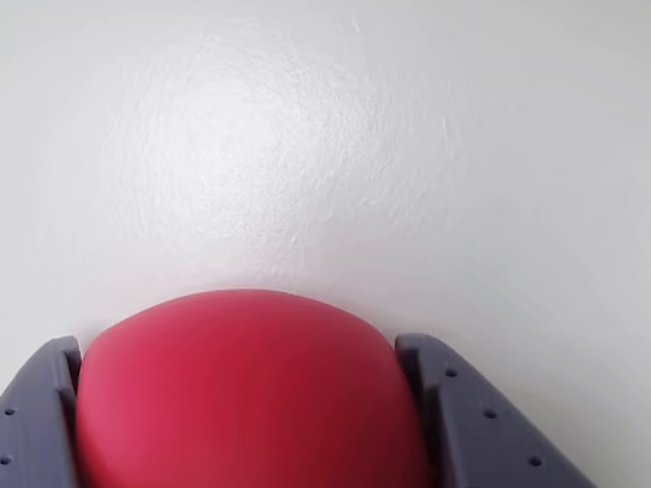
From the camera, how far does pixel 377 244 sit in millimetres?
131

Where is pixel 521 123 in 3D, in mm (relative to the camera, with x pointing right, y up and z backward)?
(34, 21, -131)

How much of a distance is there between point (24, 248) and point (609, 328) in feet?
0.35

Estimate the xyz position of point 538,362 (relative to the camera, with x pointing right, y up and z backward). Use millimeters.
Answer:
(37, -21, -132)

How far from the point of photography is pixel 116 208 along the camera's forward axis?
5.14 inches

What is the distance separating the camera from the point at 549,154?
131 millimetres

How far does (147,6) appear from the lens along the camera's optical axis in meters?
0.13

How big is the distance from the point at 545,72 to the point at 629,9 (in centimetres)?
2.3

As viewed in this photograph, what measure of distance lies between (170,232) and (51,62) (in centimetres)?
3.8

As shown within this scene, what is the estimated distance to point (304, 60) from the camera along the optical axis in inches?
5.13

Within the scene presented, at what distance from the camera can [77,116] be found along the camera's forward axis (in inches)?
5.10

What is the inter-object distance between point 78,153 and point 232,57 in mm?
32

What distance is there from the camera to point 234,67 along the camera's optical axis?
130 millimetres

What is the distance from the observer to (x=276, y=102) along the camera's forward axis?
13.1 centimetres
